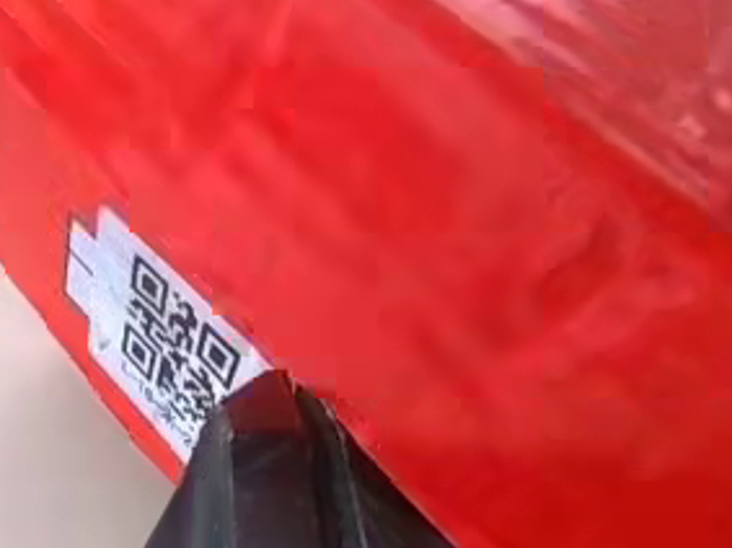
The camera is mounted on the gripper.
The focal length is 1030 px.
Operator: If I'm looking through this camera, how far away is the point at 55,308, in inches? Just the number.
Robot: 4.8
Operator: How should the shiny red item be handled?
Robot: Grip it gently so its thin, flexible-looking surface doesn't tear.
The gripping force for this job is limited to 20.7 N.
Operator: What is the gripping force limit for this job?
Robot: The gripping force limit is 20.7 N.
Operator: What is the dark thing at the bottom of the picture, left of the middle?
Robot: It looks like the tip of the gripper, dark and shiny.
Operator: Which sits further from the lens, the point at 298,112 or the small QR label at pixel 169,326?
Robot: small QR label at pixel 169,326
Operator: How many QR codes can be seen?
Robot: There is one QR code.
